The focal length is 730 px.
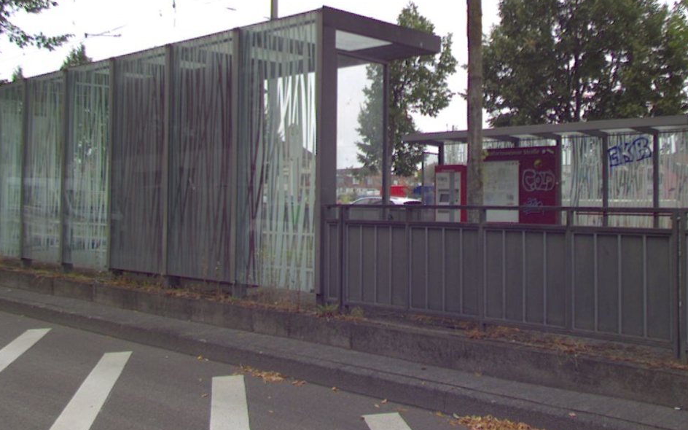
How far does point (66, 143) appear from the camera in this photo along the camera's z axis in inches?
384

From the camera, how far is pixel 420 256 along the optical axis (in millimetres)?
5841

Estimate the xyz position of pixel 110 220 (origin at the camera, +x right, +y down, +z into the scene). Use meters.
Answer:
(-2.86, 0.06, 8.97)

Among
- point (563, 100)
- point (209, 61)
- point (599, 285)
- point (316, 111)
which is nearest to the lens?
point (599, 285)

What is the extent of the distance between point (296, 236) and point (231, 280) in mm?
929

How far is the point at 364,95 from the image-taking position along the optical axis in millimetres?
20225

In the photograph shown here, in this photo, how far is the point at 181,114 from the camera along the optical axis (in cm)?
816

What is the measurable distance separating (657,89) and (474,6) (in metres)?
23.1

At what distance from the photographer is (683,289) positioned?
4.45m

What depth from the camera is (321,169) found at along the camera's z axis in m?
6.53

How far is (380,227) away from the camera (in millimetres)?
6093

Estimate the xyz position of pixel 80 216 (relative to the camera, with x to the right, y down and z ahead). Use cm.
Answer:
(-345, 1, 960)

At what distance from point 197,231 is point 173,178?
0.67m

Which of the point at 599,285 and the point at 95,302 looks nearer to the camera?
the point at 599,285

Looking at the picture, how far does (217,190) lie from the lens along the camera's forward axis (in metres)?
7.63

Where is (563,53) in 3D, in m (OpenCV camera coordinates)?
(8.39, -6.02, 27.49)

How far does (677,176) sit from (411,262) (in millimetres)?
12668

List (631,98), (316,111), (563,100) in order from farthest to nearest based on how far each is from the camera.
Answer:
1. (563,100)
2. (631,98)
3. (316,111)

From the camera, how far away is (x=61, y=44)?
1275 centimetres

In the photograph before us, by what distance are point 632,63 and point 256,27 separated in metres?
23.1

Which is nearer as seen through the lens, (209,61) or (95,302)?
(209,61)

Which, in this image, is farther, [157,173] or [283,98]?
[157,173]

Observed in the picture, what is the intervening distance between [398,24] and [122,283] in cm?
439
